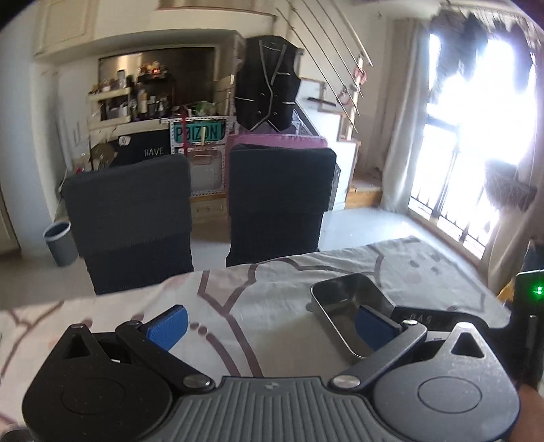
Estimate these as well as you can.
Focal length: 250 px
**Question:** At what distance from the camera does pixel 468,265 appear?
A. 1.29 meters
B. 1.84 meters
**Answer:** B.

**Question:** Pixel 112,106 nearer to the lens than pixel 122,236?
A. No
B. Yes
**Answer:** A.

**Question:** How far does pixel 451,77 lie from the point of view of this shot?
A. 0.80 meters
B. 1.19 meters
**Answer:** B.

